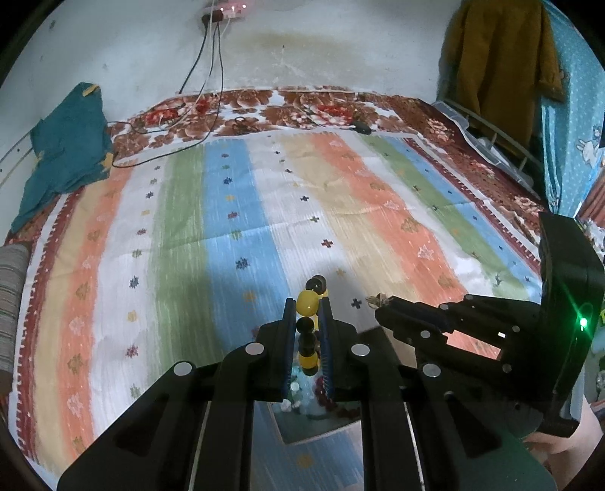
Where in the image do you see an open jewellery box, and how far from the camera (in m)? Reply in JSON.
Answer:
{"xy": [287, 434], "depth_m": 0.195}

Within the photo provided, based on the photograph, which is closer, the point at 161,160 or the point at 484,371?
the point at 484,371

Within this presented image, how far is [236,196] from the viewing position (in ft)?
1.467

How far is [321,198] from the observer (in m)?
0.462

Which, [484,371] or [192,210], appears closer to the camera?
[484,371]

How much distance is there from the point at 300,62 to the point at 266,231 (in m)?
0.825

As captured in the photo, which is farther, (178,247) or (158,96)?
(158,96)

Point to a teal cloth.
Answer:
(64, 151)

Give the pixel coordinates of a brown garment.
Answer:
[499,57]

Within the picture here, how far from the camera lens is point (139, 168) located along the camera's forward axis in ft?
1.603

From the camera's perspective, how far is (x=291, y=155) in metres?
0.576

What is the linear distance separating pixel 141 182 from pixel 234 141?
0.293 metres

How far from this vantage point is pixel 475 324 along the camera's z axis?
12.7 cm

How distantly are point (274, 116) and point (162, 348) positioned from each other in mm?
768

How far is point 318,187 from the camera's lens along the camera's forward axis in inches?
19.13

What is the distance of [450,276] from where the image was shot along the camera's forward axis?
1.219 feet

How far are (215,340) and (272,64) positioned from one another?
975 mm

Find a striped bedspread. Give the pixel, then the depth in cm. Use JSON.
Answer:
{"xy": [227, 212], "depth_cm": 41.6}

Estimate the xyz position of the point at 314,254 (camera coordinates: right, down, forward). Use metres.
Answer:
(0.012, 0.008, 0.370)

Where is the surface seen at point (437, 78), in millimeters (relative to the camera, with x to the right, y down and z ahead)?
(737, -964, 891)

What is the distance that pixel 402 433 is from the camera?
0.041 metres
